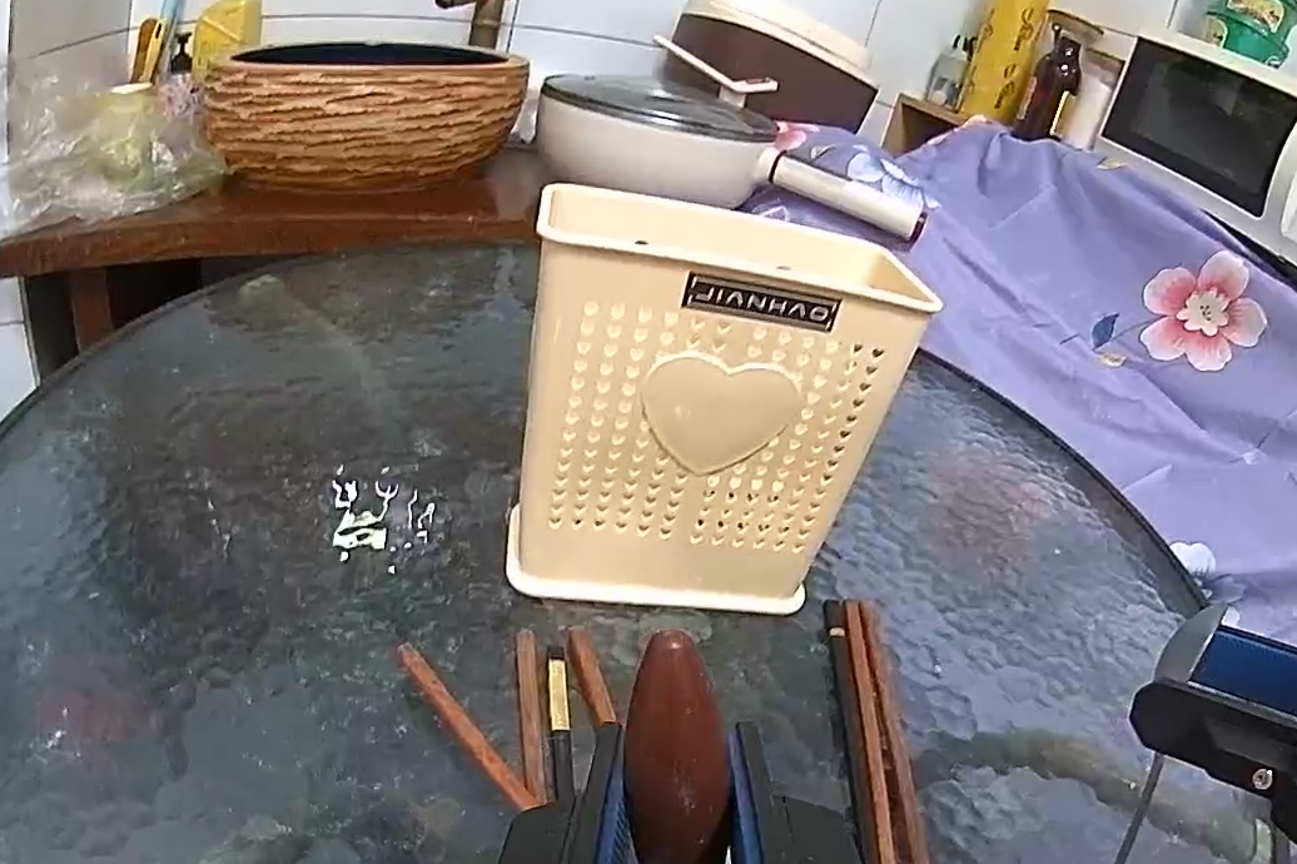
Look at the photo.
<question>Which is the more distant of the cream slotted utensil holder and the woven basin? Reply in plain English.</question>
<answer>I think the woven basin.</answer>
<question>What would you say the width of the cream slotted utensil holder is? In centimeters, please. Reply in plain English.</question>
<answer>Something like 13.1 cm.</answer>
<question>Find the distance between the microwave and the camera. In centimeters, please. Reply in plain English.</question>
<answer>I'd estimate 64.6 cm.</answer>
